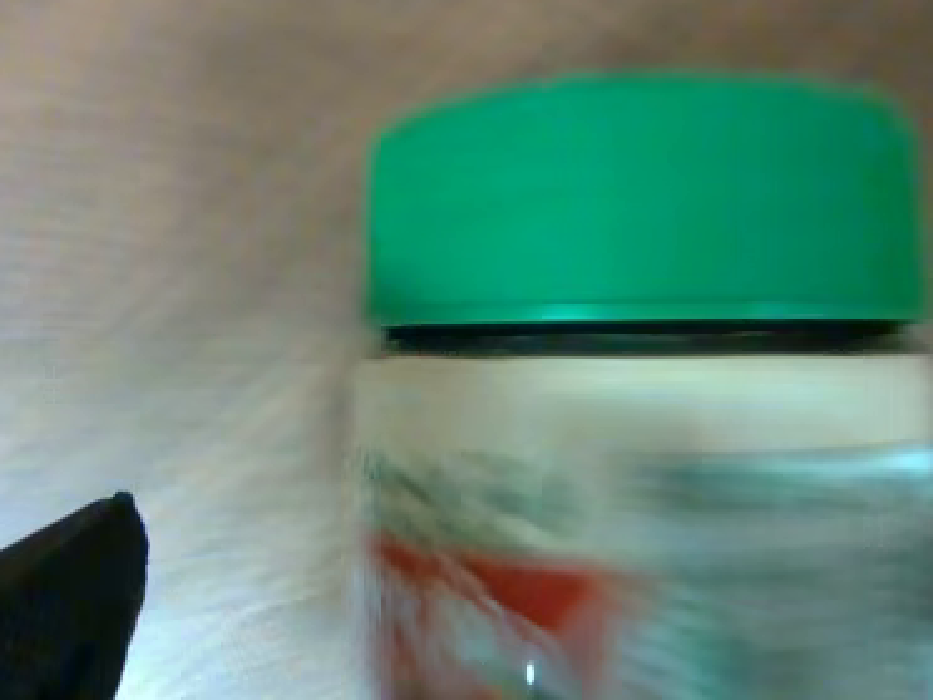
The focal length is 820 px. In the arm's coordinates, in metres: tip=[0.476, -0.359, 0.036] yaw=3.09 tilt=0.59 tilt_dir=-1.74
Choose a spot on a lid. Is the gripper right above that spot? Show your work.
Lid: pixel (605, 196)
Going straight down, the gripper lands at: (532, 544)
Offset right in the image ~ 0.005 m
Offset up in the image ~ 0.037 m
Image right, in the arm's axes = (cos(yaw), sin(yaw)) = (cos(3.09), sin(3.09)) = (-0.999, 0.052)
Image up, in the arm's axes = (-sin(yaw), cos(yaw)) = (-0.052, -0.999)
Move = offset right * image right + offset up * image up = 0.005 * (-0.999, 0.052) + 0.037 * (-0.052, -0.999) = (-0.007, -0.037) m
New position = tip + move = (0.476, -0.359) + (-0.007, -0.037) = (0.469, -0.396) m
Distance to move = sqrt((-0.007)**2 + (-0.037)**2) = 0.038 m
Lined up (within 0.02 m)? 0.038 >= 0.02, so no
